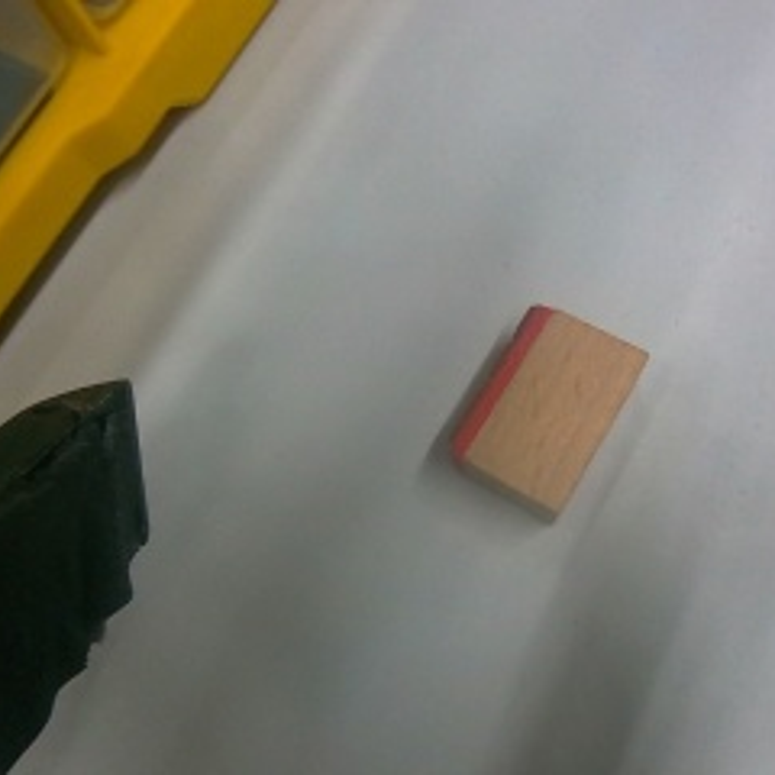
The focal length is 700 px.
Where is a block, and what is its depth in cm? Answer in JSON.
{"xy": [550, 408], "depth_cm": 13.1}
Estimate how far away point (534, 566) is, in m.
0.137
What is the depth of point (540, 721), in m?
0.129
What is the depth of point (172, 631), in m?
0.143
